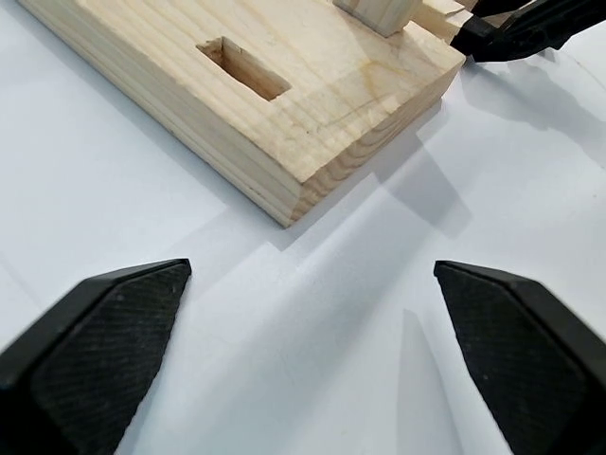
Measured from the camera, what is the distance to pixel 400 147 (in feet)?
0.533

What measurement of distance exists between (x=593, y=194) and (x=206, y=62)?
9.03 inches

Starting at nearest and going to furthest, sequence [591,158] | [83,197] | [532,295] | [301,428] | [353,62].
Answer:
[532,295] < [301,428] < [83,197] < [353,62] < [591,158]

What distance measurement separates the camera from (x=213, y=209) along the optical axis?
0.116 m

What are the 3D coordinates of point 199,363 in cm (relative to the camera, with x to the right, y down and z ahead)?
(-3.4, 3.5, 8.9)

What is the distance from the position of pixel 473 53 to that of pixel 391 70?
11.8 centimetres

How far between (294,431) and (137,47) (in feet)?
0.467

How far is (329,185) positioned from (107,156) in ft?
0.302

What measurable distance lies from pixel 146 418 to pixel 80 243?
0.205 ft

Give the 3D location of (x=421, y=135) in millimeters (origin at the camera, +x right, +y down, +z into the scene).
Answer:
(67, -68, 172)

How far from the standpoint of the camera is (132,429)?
0.254 ft

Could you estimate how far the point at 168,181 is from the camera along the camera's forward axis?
11.8 cm

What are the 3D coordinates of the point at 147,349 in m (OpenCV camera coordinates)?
(-0.040, 0.025, 0.072)

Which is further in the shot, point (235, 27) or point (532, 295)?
point (235, 27)

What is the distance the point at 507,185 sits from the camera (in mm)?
165

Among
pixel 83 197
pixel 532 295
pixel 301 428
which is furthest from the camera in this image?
pixel 83 197

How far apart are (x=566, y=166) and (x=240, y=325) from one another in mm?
226

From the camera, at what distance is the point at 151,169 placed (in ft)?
0.391

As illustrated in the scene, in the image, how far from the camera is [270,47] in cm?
12.4

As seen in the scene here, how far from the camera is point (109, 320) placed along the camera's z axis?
0.062 metres

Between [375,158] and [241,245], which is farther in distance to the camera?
[375,158]

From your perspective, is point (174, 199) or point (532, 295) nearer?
point (532, 295)

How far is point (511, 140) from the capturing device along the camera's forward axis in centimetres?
18.8
